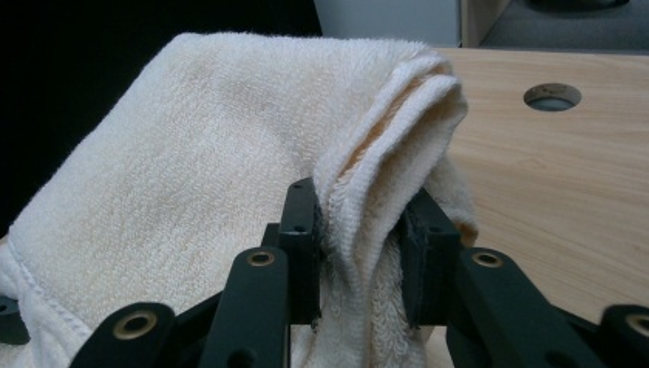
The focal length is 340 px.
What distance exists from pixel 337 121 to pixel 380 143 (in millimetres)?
16

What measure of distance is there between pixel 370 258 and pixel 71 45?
122.8 centimetres

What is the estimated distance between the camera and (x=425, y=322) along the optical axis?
0.078m

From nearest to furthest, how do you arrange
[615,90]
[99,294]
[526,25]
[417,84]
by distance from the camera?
[417,84], [99,294], [615,90], [526,25]

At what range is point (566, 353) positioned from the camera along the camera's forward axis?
46mm

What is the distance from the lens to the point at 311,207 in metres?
0.082

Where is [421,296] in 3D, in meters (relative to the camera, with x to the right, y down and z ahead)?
(0.022, 0.026, 0.076)

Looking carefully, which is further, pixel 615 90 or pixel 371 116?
pixel 615 90

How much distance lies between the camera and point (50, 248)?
0.375 ft

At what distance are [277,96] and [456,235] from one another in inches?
2.56

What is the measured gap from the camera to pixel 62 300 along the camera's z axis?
0.351ft

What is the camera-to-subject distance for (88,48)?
994 millimetres

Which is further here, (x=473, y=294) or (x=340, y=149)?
(x=340, y=149)

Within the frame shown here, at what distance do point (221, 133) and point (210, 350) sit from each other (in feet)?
0.267

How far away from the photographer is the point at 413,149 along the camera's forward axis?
8.3cm

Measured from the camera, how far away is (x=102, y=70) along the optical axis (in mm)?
1033

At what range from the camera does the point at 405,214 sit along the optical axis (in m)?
0.083

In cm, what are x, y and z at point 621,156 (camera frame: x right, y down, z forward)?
(24.0, -2.2, 27.0)

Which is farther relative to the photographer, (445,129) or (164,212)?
(164,212)

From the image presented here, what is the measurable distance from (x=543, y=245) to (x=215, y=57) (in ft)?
0.813

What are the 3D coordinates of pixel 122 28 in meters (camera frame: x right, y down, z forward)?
(-0.628, -0.485, 1.038)

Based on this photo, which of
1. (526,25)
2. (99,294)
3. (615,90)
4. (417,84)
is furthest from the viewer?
(526,25)

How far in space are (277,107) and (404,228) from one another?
5.3cm
